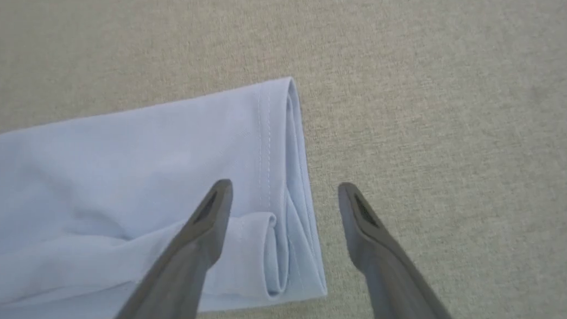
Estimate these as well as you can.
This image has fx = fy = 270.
**Is it the spot at pixel (482, 46) or the spot at pixel (153, 78) that's closer to the camera?**
The spot at pixel (482, 46)

**Which is closer to the camera if you compare the spot at pixel (406, 61) and the spot at pixel (281, 10)?**
The spot at pixel (406, 61)

**What's the camera-distance offset of the spot at pixel (224, 11) beyond the spot at pixel (152, 124) in meters?**
0.029m

**What's the distance from my viewpoint to the spot at pixel (21, 41) in meters?**
0.239m

**Find the real distance, not the image one, between the spot at pixel (406, 61) and the spot at pixel (482, 46). Measure in meters.**
0.048m

